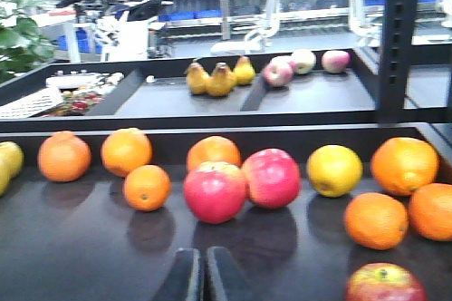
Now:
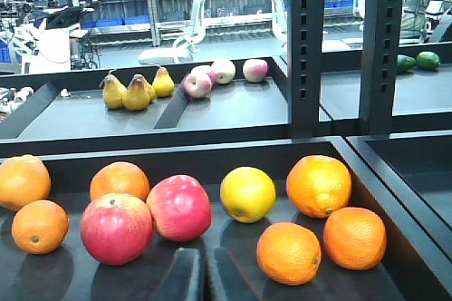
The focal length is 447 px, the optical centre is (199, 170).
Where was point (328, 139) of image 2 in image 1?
[413, 124]
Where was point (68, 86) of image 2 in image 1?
[154, 73]
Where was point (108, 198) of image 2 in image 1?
[208, 164]
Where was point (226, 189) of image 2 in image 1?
[315, 163]
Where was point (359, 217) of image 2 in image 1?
[446, 191]
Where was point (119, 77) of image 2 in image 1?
[203, 65]
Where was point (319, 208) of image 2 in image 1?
[404, 186]
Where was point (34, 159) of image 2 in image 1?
[139, 131]
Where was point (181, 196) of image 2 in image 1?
[273, 167]
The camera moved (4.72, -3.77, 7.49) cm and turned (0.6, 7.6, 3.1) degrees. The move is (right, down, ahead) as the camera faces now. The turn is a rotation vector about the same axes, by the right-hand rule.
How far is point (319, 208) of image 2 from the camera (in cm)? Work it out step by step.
Match in image 1: (404, 186)
Lens distortion: small
Without the rotation = (404, 186) rotated by (-0.6, -7.6, -3.1) degrees = (337, 181)
Shift in y = 181 - 208 = -27 px
Pixels from centre = 181 - 170 = 11 px
Depth = (focal length * move down - pixels from centre * move ahead) / shift = (447 * (-3.77) - 11 * 7.49) / (-27) = (-1685.19 - 82.39) / (-27) = -1767.58 / (-27) = 65.5 cm
